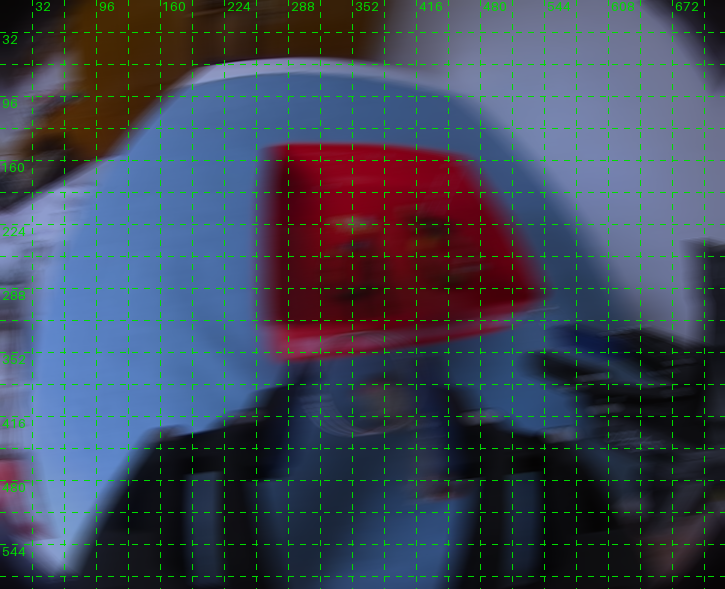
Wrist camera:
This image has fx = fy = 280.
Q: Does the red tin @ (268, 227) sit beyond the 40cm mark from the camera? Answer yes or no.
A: No
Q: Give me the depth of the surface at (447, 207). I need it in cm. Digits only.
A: 36.3
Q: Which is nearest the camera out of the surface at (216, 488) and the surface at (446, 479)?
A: surface at (216, 488)
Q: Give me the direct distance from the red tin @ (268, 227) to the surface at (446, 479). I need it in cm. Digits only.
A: 25.7
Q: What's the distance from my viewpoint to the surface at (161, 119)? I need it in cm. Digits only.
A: 39.9
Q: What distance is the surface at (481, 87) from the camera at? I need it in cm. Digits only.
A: 72.3
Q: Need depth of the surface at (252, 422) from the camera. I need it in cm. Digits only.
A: 7.1
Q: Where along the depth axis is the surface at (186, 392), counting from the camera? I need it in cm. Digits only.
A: 18.8
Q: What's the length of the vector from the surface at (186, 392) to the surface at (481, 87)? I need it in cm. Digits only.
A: 115.1
